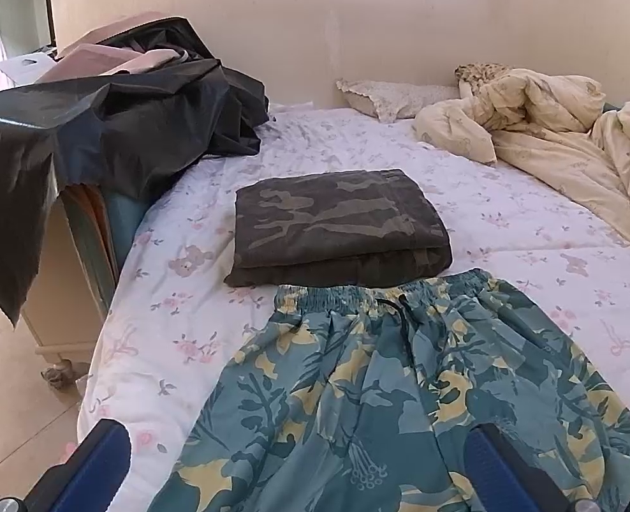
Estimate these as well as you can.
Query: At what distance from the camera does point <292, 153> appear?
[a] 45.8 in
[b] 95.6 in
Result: [a] 45.8 in
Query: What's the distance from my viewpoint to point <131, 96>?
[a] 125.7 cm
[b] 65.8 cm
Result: [b] 65.8 cm
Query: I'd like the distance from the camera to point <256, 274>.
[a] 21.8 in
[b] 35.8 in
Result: [a] 21.8 in
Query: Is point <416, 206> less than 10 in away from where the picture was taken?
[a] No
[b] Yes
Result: [a] No
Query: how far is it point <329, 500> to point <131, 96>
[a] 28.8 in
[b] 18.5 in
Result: [a] 28.8 in
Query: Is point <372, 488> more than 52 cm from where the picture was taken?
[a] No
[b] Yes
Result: [a] No
